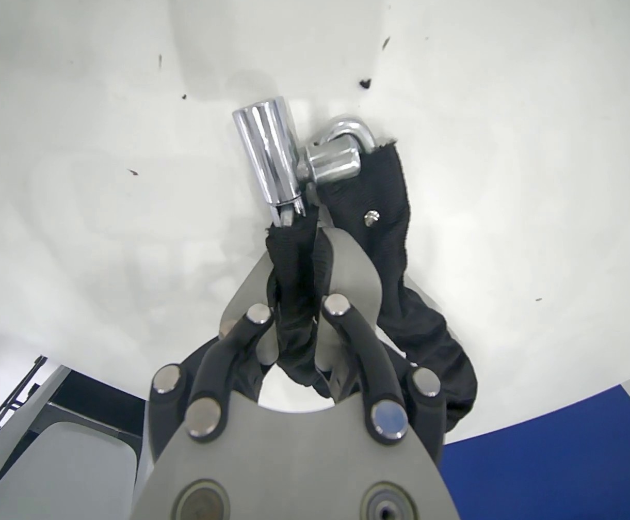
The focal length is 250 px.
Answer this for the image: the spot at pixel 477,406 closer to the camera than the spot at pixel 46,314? no
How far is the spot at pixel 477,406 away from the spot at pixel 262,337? roughly 28.1 cm
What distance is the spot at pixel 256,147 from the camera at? roughly 8.1 cm
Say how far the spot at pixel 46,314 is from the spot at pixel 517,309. roughly 32.8 cm
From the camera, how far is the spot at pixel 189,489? roughly 4.9 cm
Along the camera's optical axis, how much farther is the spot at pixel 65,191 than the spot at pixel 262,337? roughly 2.5 cm
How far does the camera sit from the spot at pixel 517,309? roughly 16.0 cm
